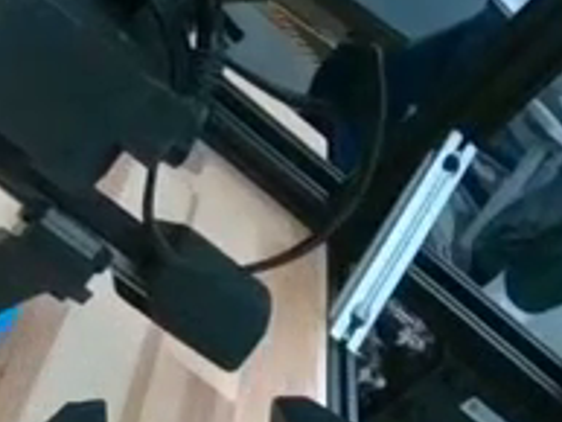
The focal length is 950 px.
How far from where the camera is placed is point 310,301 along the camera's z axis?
0.554 m

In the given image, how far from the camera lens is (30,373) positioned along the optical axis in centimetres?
33.1

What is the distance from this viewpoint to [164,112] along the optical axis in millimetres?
234

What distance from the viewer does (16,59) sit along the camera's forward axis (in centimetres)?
22.2

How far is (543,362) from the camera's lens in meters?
0.705

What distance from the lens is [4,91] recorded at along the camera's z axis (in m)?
0.223

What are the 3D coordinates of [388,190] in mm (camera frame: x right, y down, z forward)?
(65, -12, 623)

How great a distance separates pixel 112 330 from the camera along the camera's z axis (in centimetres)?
38.8

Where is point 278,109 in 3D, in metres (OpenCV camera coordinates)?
(-0.006, -0.071, 0.686)

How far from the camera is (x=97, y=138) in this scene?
23.0 centimetres

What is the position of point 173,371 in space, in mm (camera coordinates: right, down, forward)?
(-47, 68, 399)

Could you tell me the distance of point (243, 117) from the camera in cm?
64.3
